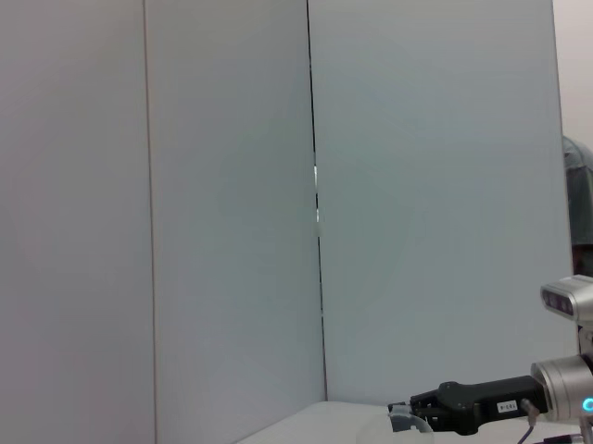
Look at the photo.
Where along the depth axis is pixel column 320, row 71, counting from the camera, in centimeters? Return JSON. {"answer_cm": 100.6}
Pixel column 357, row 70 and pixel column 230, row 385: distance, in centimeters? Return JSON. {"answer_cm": 55.7}
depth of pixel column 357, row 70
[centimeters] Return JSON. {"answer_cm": 96.6}
